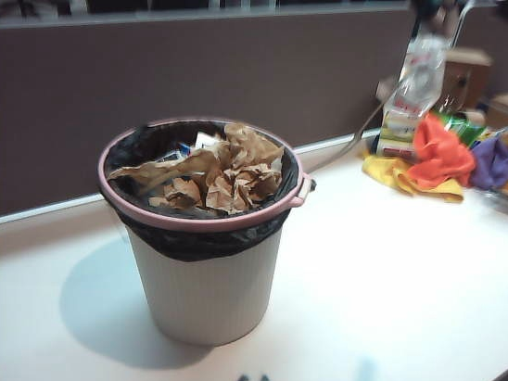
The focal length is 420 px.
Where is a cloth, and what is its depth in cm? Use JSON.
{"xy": [495, 162], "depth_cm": 104.4}
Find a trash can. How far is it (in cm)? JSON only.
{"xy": [207, 269], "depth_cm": 50.8}
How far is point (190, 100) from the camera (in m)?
0.840
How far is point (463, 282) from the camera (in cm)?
78.8
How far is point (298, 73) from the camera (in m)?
0.953
